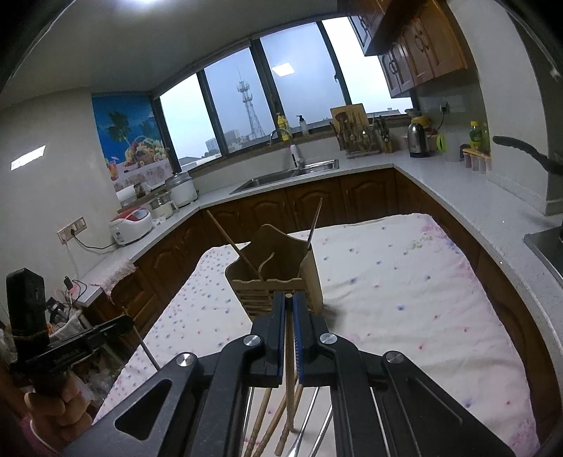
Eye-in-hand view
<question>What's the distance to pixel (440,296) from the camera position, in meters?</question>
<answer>0.325</answer>
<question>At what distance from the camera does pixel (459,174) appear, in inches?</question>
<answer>27.7</answer>
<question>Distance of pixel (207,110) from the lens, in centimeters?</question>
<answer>187.8</answer>
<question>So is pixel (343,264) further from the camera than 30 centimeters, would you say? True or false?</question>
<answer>True.</answer>
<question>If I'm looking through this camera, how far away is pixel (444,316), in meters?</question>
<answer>0.284</answer>
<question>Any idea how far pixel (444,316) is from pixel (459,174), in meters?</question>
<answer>0.781</answer>
